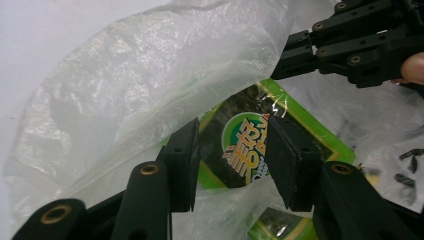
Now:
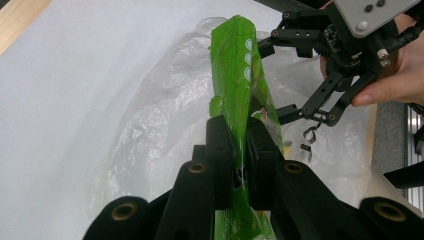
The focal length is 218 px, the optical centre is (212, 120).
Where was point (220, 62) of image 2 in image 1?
moved
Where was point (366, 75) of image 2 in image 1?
moved
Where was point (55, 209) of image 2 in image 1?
out of view
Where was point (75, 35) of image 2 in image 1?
out of view
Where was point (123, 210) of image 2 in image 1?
on the gripper
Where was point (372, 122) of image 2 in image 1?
out of view
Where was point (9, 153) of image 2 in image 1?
out of view
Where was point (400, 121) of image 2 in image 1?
out of view
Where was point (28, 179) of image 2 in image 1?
out of view
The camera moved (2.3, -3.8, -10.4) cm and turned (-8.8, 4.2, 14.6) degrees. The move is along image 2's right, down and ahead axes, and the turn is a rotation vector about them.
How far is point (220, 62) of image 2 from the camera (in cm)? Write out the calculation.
In image 1: it moved, so can't triangulate
Depth by eye ~ 12.1 cm
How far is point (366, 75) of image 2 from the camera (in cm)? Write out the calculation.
In image 1: it moved, so can't triangulate
Depth by eye ~ 19.1 cm
